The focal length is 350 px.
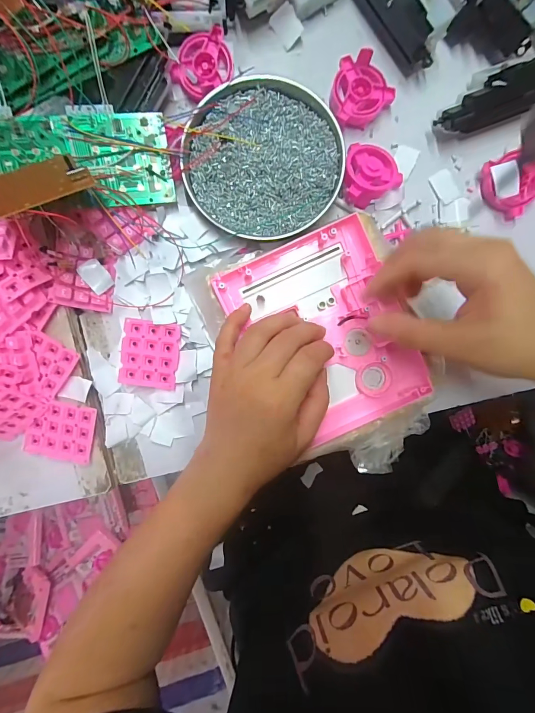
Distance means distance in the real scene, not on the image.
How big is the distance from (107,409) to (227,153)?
25.8cm

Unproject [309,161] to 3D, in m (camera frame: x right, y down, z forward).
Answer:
(0.036, -0.170, 0.302)

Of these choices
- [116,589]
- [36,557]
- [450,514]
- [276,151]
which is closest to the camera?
[116,589]

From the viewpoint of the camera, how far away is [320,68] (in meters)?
0.315

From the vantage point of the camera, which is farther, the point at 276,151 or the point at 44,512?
the point at 44,512

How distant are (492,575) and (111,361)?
330 millimetres

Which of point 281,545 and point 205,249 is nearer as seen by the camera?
point 205,249

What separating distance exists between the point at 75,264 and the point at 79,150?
0.296 ft

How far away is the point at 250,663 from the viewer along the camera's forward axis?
0.259m

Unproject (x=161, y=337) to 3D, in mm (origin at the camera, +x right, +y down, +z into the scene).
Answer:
(-97, -18, 316)

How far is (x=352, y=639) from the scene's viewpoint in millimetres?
195

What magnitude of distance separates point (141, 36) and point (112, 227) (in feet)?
0.477

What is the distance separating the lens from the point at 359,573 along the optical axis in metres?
0.248

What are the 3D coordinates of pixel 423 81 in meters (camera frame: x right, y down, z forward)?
(0.141, -0.248, 0.312)

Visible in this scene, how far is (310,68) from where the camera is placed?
0.316 m

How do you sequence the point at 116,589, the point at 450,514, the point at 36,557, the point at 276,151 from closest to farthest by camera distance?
the point at 116,589 < the point at 276,151 < the point at 450,514 < the point at 36,557

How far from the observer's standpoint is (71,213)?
0.968ft

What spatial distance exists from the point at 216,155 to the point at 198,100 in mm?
47

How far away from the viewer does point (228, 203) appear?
0.309 m

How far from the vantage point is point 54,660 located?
26.0 cm

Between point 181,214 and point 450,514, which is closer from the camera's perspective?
point 181,214

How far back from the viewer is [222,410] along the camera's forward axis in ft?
0.829

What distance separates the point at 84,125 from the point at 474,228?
0.349m
